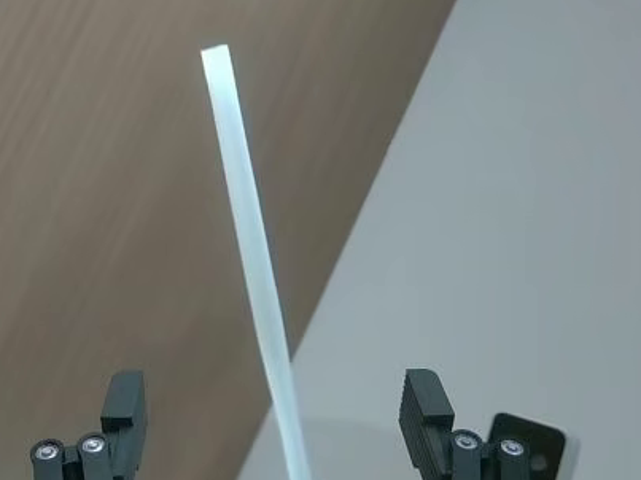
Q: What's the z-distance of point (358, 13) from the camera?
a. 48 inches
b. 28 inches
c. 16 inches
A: b.
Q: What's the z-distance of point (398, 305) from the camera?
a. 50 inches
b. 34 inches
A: b.
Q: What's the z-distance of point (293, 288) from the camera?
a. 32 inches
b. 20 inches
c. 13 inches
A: a.
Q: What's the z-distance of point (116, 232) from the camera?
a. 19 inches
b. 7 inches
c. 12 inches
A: a.
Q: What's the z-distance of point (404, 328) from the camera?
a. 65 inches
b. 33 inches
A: b.
